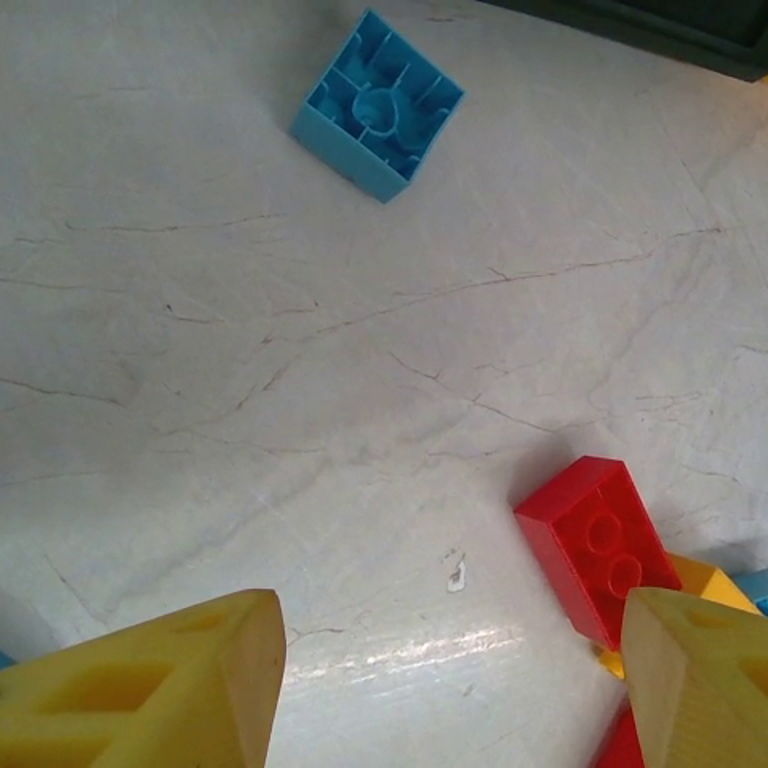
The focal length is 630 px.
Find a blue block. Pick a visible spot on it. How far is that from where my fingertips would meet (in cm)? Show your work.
Where the fingertips would meet: at (452, 623), depth ≈ 9.3 cm
Blue block: at (372, 119), depth ≈ 16.6 cm
Forward = object depth - fingertip depth = 16.6 - 9.3 = 7.3 cm
Right of the fingertips ≈ -2.1 cm
Down from the fingertips ≈ -10.6 cm
Distance = √(forward² + right² + down²) = √(7.3² + (-2.1)² + (-10.6)²) = 13.0 cm
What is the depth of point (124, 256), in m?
0.152
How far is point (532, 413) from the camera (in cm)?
20.1
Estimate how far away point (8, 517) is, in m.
0.141
